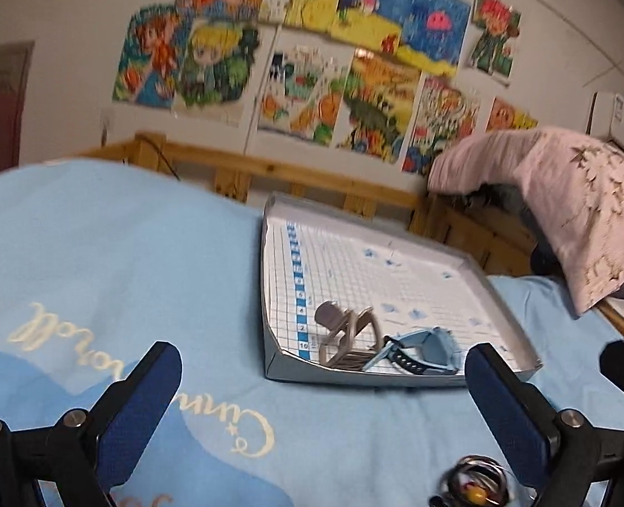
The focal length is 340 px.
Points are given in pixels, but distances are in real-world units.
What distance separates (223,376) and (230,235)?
6.34 inches

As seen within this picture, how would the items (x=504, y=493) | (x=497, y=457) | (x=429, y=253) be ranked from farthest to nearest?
(x=429, y=253)
(x=497, y=457)
(x=504, y=493)

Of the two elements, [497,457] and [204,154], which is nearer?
[497,457]

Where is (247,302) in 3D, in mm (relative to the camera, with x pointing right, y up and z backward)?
(-60, -45, -311)

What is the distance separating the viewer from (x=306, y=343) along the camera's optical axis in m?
0.303

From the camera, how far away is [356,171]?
46.87 inches

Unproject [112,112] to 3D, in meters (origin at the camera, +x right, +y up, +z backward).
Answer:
(-0.723, 0.501, -1.003)

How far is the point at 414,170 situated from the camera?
120.6 cm

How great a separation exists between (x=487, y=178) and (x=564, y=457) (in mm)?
917

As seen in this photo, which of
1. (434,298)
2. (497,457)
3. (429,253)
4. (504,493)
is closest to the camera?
(504,493)

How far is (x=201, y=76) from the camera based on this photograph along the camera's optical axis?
3.286 ft

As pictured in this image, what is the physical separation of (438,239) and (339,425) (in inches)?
41.80

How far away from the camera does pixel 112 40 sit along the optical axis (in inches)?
35.18

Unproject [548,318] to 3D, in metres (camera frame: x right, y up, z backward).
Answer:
(0.379, -0.107, -0.449)

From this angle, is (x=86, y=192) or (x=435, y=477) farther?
(x=86, y=192)

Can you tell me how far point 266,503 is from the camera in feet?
0.547

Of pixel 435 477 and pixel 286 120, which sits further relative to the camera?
pixel 286 120

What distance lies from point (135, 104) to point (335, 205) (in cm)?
81.0

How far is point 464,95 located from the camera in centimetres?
110.3

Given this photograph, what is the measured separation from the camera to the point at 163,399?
0.093 meters

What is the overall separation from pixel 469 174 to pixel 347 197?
422mm

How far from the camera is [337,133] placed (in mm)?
1129

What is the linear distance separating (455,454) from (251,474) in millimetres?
174
